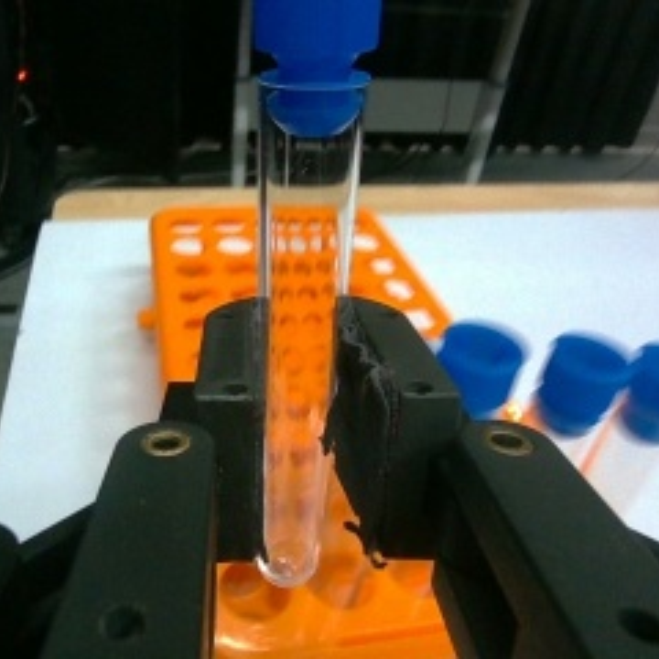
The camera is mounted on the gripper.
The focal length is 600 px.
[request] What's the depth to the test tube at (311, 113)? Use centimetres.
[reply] 6.6 cm
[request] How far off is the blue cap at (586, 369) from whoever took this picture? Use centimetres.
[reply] 12.4 cm
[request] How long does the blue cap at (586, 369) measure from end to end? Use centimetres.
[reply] 2.2 cm
